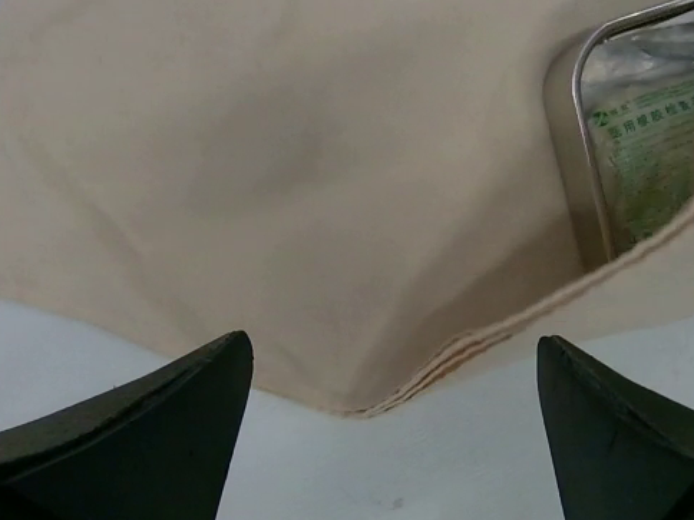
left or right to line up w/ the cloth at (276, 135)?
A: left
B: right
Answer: A: left
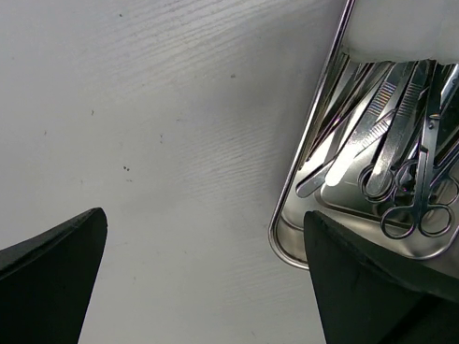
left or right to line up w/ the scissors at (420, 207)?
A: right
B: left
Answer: A: right
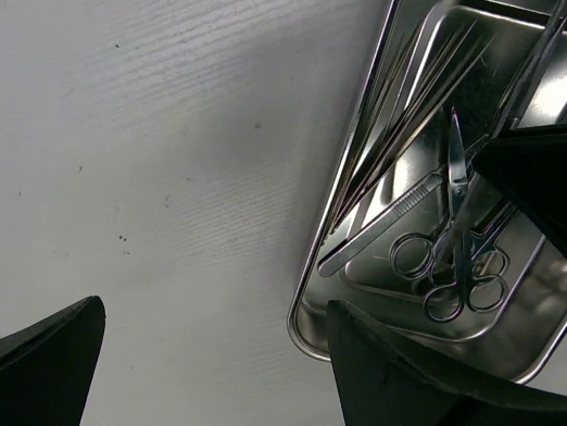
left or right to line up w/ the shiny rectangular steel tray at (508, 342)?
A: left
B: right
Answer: B: right
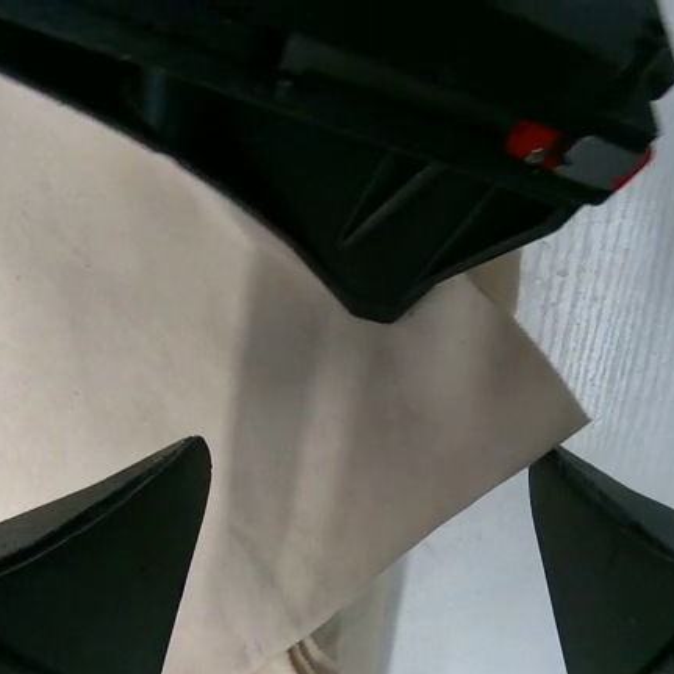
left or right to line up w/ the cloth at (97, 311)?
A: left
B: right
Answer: A: left
